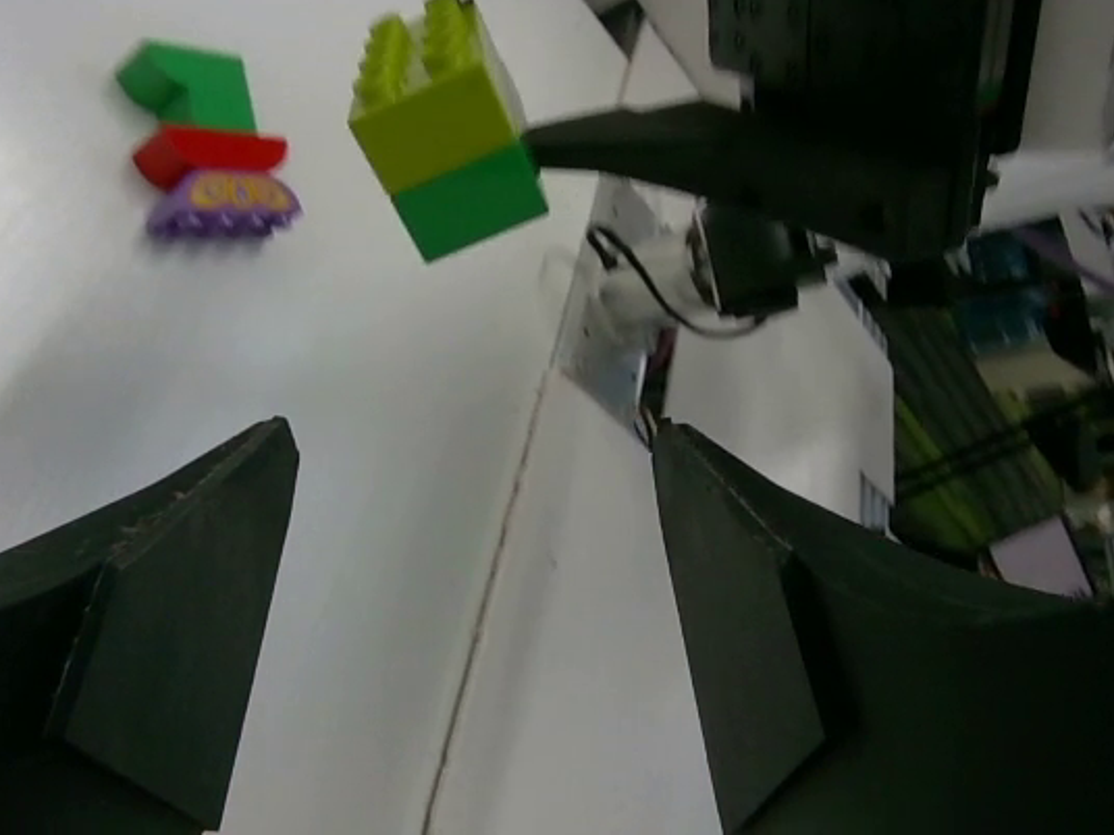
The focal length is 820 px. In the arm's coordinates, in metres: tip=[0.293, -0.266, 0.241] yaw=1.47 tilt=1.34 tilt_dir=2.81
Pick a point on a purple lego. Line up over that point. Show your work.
Purple lego: at (215, 202)
Spot straight below the gripper: (53, 555)
Gap right in the image ≈ 0.029 m
Gap up in the image ≈ 0.150 m
Image right, in the arm's axes = (cos(yaw), sin(yaw)) = (cos(1.47), sin(1.47)) = (0.101, 0.995)
Image up, in the arm's axes = (-sin(yaw), cos(yaw)) = (-0.995, 0.101)
Move = gap right * image right + gap up * image up = 0.029 * (0.101, 0.995) + 0.150 * (-0.995, 0.101) = (-0.146, 0.044) m
New position = tip + move = (0.293, -0.266) + (-0.146, 0.044) = (0.147, -0.222) m
Distance to move = sqrt((-0.146)^2 + 0.044^2) = 0.152 m
Lined up to begin with (within 0.02 m)? 0.152 >= 0.02, so no
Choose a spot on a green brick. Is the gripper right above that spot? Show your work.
Green brick: at (487, 196)
Spot straight below the gripper: (53, 555)
Gap right in the image ≈ 0.012 m
Gap up in the image ≈ 0.060 m
Image right, in the arm's axes = (cos(yaw), sin(yaw)) = (cos(1.47), sin(1.47)) = (0.101, 0.995)
Image up, in the arm's axes = (-sin(yaw), cos(yaw)) = (-0.995, 0.101)
Move = gap right * image right + gap up * image up = 0.012 * (0.101, 0.995) + 0.060 * (-0.995, 0.101) = (-0.058, 0.018) m
New position = tip + move = (0.293, -0.266) + (-0.058, 0.018) = (0.235, -0.248) m
Distance to move = sqrt((-0.058)^2 + 0.018^2) = 0.061 m
Lined up (within 0.02 m)? 0.061 >= 0.02, so no
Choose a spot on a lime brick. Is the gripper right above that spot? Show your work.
Lime brick: at (437, 106)
Spot straight below the gripper: (53, 555)
Gap right in the image ≈ -0.008 m, after correcting for the viewing angle (in raw pixels, the point is right of the landing spot)
Gap up in the image ≈ 0.071 m
Image right, in the arm's axes = (cos(yaw), sin(yaw)) = (cos(1.47), sin(1.47)) = (0.101, 0.995)
Image up, in the arm's axes = (-sin(yaw), cos(yaw)) = (-0.995, 0.101)
Move = gap right * image right + gap up * image up = -0.008 * (0.101, 0.995) + 0.071 * (-0.995, 0.101) = (-0.071, -0.001) m
New position = tip + move = (0.293, -0.266) + (-0.071, -0.001) = (0.222, -0.267) m
Distance to move = sqrt((-0.071)^2 + (-0.001)^2) = 0.071 m
Lined up (within 0.02 m)? 0.071 >= 0.02, so no
